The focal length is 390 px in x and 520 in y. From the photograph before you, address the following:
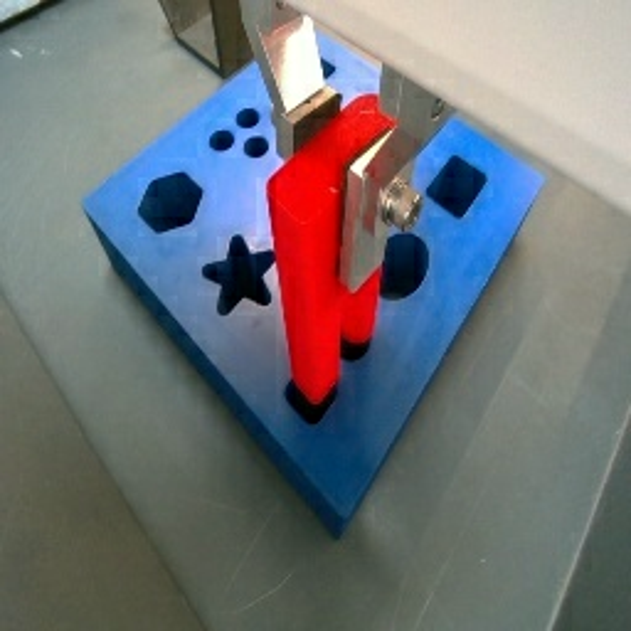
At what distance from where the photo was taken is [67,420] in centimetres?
23.5

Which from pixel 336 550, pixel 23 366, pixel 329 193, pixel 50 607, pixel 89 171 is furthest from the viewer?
pixel 89 171

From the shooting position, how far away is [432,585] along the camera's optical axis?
0.211 meters

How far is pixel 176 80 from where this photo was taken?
397 mm

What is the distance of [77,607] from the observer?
16.9 centimetres

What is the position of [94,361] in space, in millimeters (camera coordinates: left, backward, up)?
(147, -265, -22)

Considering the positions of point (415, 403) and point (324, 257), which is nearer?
point (324, 257)

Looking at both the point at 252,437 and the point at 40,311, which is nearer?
the point at 252,437

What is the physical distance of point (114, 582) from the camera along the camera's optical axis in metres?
0.185

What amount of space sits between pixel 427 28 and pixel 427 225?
0.631ft

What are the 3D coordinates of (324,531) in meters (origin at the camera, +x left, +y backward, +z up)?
(-0.009, -0.222, -0.092)

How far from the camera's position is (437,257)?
0.241 meters

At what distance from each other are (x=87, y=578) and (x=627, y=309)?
1.221 ft

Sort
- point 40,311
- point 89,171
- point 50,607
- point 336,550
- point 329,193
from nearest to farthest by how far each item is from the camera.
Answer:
point 329,193 → point 50,607 → point 336,550 → point 40,311 → point 89,171

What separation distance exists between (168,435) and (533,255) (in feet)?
0.958

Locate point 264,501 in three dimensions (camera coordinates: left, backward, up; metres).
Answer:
(0.026, -0.229, -0.082)

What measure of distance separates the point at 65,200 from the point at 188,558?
0.251 metres

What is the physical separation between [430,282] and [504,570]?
0.129 meters

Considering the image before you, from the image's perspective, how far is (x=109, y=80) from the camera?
396mm

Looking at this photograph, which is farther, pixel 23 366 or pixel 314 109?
pixel 23 366

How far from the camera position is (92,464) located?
0.223 meters

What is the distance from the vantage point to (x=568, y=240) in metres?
0.314

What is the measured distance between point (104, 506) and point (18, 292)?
16.1 cm
